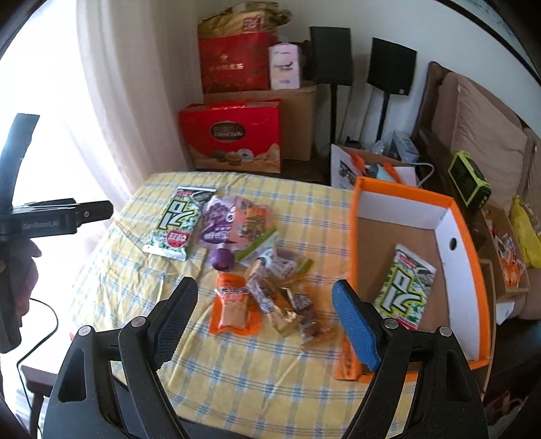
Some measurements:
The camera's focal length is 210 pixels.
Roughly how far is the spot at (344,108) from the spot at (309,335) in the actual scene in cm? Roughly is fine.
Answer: Around 94 cm.
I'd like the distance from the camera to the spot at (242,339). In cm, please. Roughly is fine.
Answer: Around 21 cm.
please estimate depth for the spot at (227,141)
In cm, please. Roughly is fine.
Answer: Around 62 cm.
